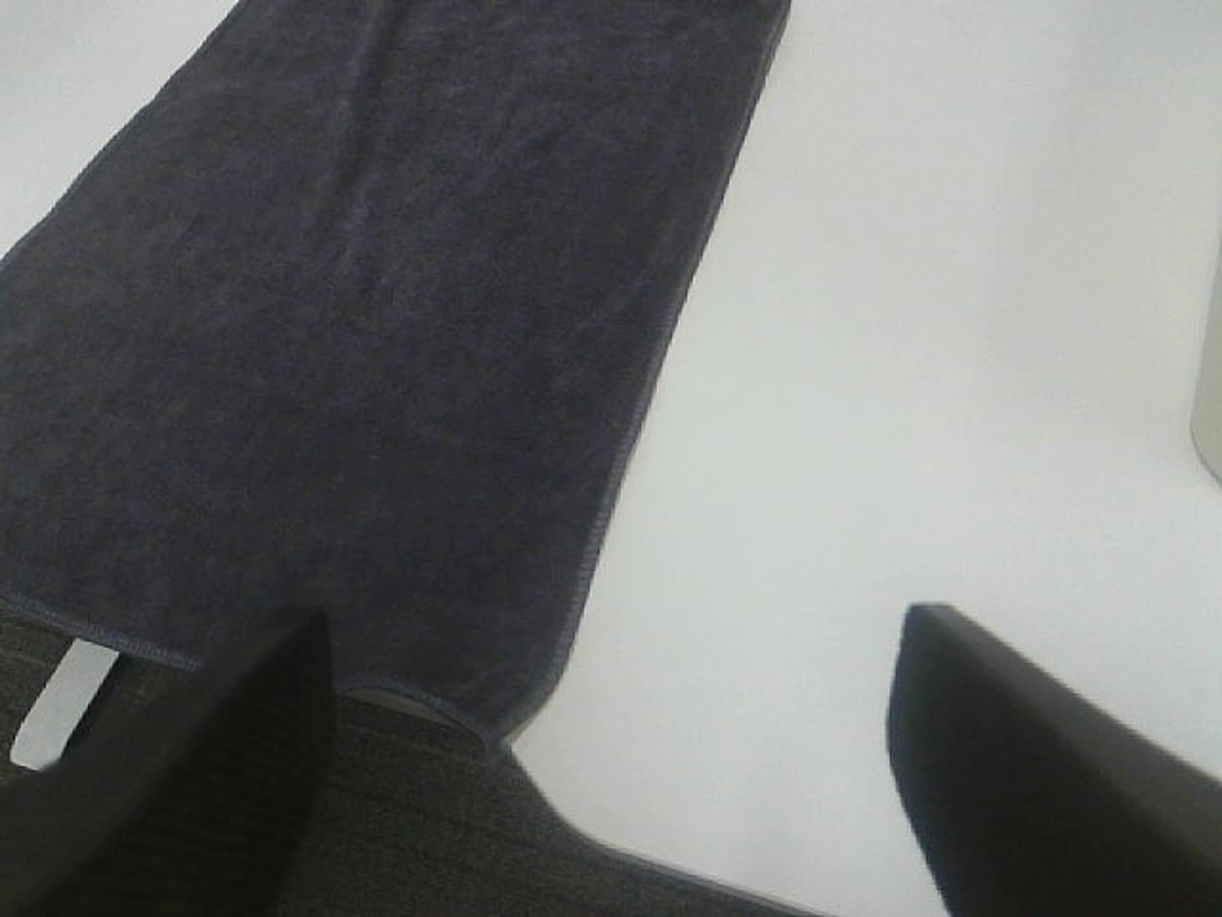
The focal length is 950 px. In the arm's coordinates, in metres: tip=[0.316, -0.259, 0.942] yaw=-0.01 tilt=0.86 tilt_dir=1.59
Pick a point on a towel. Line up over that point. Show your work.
Towel: at (363, 325)
Going straight down, the gripper lands at: (622, 837)
Offset right in the image ~ -0.110 m
Offset up in the image ~ 0.208 m
Image right, in the arm's axes = (cos(yaw), sin(yaw)) = (cos(-0.01), sin(-0.01)) = (1.000, -0.010)
Image up, in the arm's axes = (-sin(yaw), cos(yaw)) = (0.010, 1.000)
Move = offset right * image right + offset up * image up = -0.110 * (1.000, -0.010) + 0.208 * (0.010, 1.000) = (-0.108, 0.209) m
New position = tip + move = (0.316, -0.259) + (-0.108, 0.209) = (0.208, -0.050) m
Distance to move = sqrt((-0.108)**2 + 0.209**2) = 0.235 m
Lined up before the move (within 0.02 m)? 0.235 >= 0.02, so no
